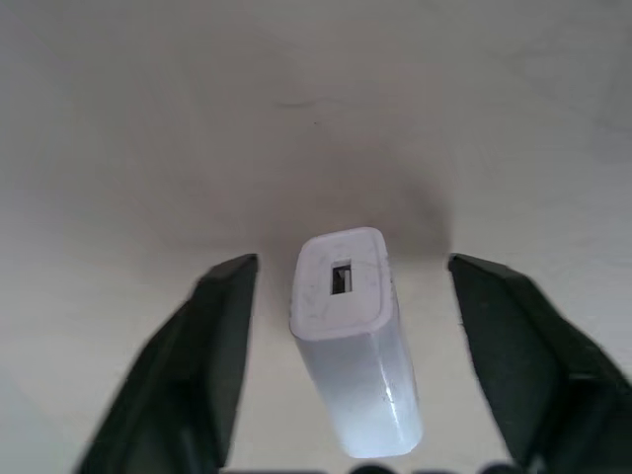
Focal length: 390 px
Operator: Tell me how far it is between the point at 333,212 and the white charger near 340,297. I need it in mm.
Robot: 23 millimetres
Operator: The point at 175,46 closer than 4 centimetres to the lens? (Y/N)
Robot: N
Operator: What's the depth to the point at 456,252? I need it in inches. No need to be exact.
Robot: 4 inches
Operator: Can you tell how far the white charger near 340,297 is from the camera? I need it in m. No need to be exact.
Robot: 0.09 metres
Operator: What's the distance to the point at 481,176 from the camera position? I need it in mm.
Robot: 91 millimetres
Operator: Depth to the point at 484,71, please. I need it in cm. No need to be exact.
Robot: 8 centimetres
